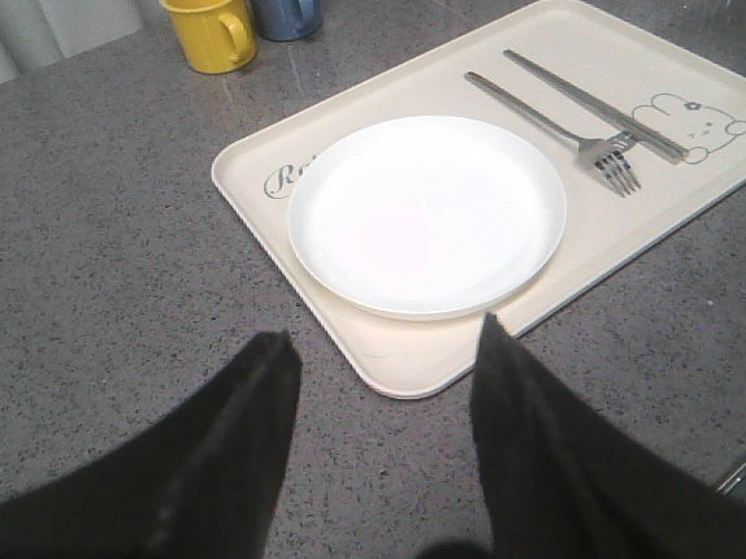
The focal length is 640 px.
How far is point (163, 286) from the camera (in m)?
0.423
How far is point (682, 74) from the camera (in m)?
0.519
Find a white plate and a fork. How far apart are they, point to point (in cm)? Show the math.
White plate: at (424, 217), depth ≈ 43.3 cm
Fork: at (602, 155), depth ≈ 45.3 cm
Offset across the image ≈ 13.5 cm
Depth offset = 45.3 - 43.3 = 2.0 cm
Straight-line distance = √(offset across the image² + depth offset²) = √(13.5² + 2.0²) = 13.6 cm
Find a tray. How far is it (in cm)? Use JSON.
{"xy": [736, 124], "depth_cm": 47.1}
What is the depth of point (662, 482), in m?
0.073
